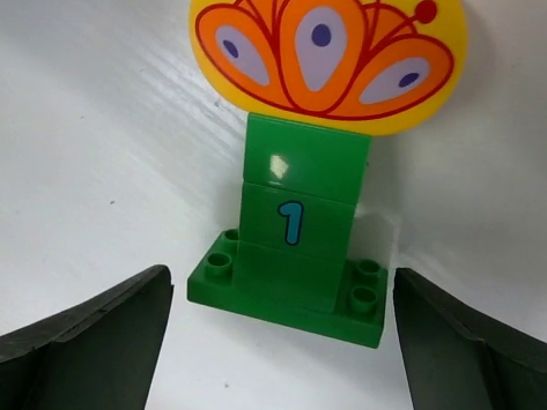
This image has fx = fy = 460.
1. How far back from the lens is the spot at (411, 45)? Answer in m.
Roughly 0.096m
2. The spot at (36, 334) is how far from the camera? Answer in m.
Roughly 0.091m
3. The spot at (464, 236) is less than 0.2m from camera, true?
Yep
